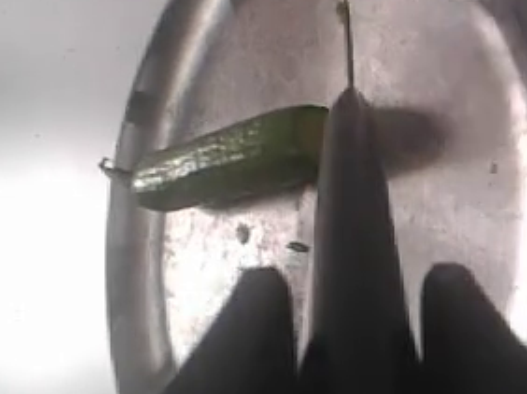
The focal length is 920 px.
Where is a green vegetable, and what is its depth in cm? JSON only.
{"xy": [264, 155], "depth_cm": 31.7}
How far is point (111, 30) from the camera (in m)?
0.49
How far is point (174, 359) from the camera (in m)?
0.39
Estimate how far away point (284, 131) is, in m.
0.31
